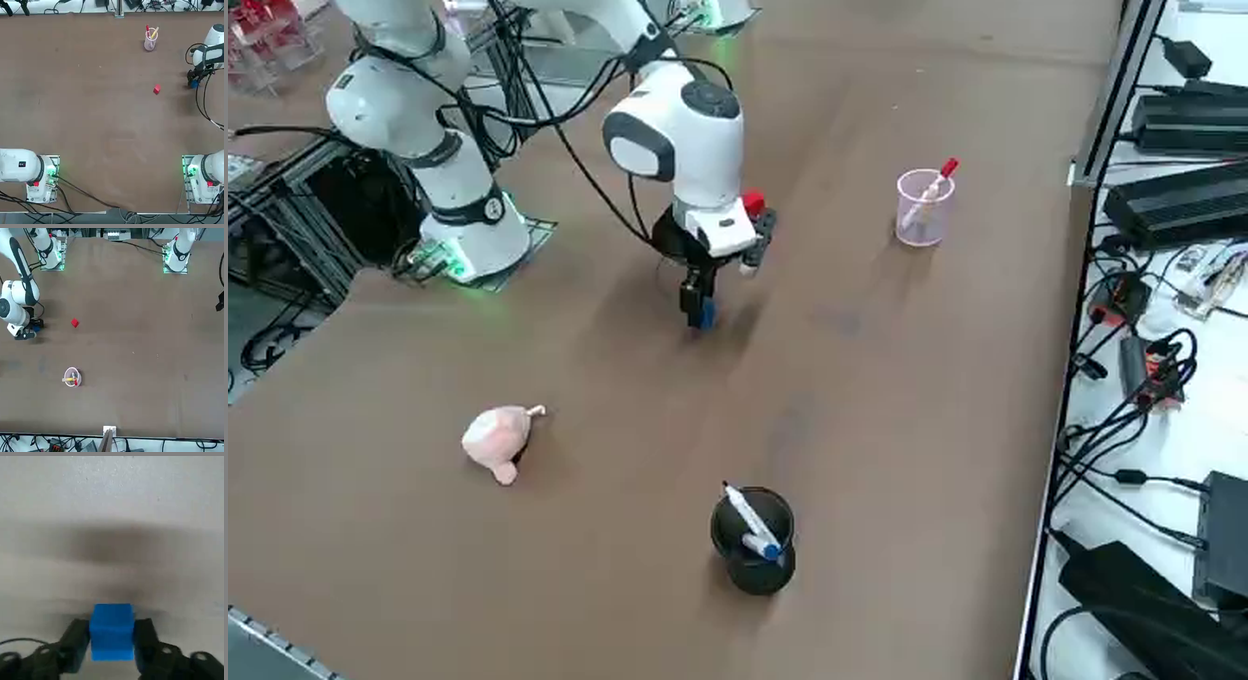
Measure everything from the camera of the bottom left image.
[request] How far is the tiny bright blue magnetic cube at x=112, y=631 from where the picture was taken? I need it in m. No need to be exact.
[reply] Roughly 0.13 metres
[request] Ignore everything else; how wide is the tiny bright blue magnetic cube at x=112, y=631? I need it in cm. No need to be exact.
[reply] Roughly 3 centimetres
